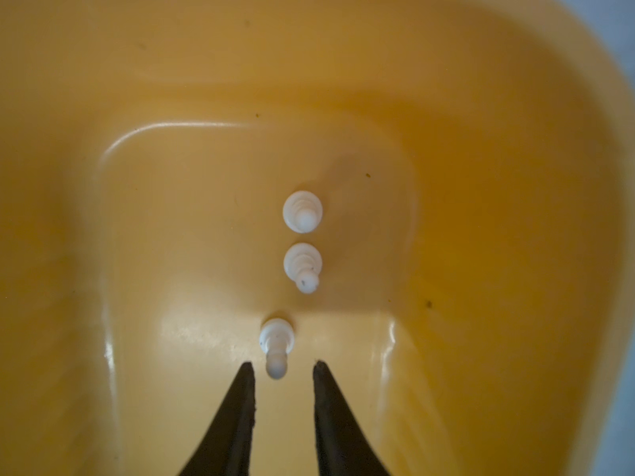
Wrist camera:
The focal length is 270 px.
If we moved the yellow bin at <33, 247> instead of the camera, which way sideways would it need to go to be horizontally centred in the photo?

right

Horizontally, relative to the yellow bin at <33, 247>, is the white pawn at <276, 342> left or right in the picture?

right

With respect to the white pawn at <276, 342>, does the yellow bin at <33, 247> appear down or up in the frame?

up

